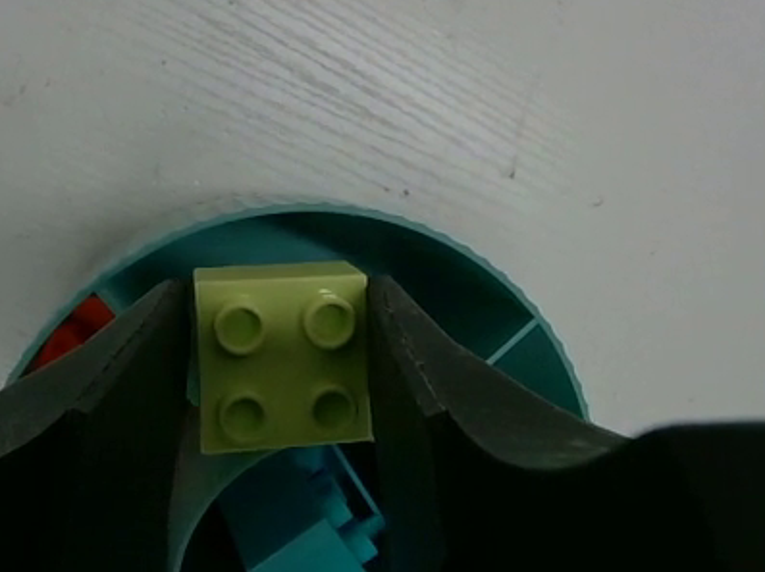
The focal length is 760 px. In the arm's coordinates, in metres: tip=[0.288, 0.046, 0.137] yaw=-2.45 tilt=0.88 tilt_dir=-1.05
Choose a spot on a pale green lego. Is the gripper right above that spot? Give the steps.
Pale green lego: pixel (282, 326)
Spot straight below the gripper: (278, 294)
Error right in the image ~ -0.001 m
Error up in the image ~ -0.003 m
Image right, in the arm's axes = (cos(yaw), sin(yaw)) = (cos(-2.45), sin(-2.45)) = (-0.770, -0.638)
Image up, in the arm's axes = (-sin(yaw), cos(yaw)) = (0.638, -0.770)
Move = error right * image right + error up * image up = -0.001 * (-0.770, -0.638) + (-0.003) * (0.638, -0.770) = (-0.001, 0.003) m
New position = tip + move = (0.288, 0.046) + (-0.001, 0.003) = (0.287, 0.049) m
Length of the move = sqrt((-0.001)**2 + 0.003**2) = 0.003 m
Lined up (within 0.02 m)? 0.003 < 0.02, so yes
